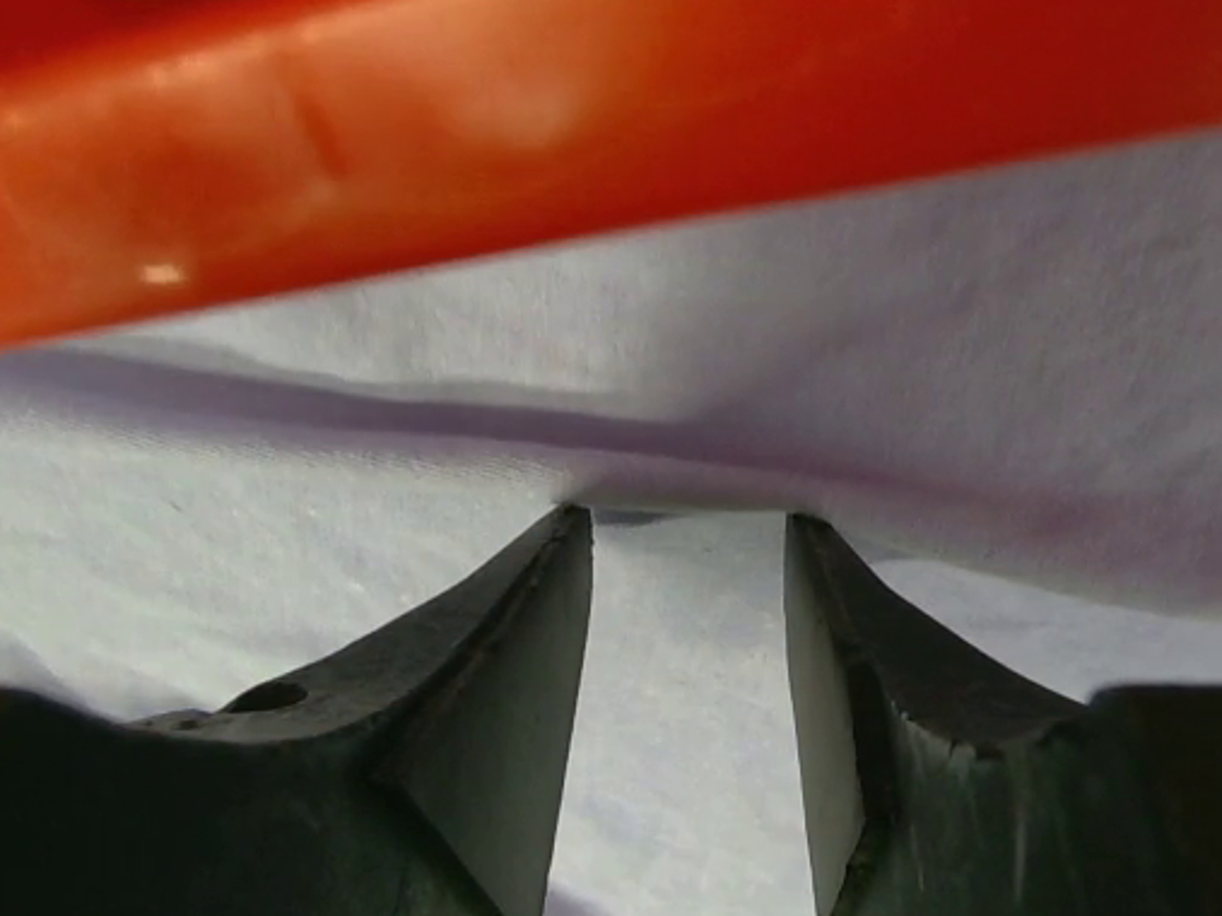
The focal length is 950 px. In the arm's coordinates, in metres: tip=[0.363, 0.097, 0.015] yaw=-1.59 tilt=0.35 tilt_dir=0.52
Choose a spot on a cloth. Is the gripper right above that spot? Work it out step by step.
Cloth: at (1124, 401)
Where the gripper would land: (689, 510)
Error right in the picture ≈ 0.061 m
Error up in the picture ≈ 0.027 m
Picture right, in the arm's axes = (cos(yaw), sin(yaw)) = (cos(-1.59), sin(-1.59)) = (-0.019, -1.000)
Picture up, in the arm's axes = (-sin(yaw), cos(yaw)) = (1.000, -0.019)
Move = error right × picture right + error up × picture up = 0.061 × (-0.019, -1.000) + 0.027 × (1.000, -0.019) = (0.026, -0.062) m
New position = tip + move = (0.363, 0.097) + (0.026, -0.062) = (0.389, 0.035) m
Distance to move = √(0.026² + (-0.062)²) = 0.067 m
Lined up (within 0.02 m)? 0.067 ≥ 0.02, so no
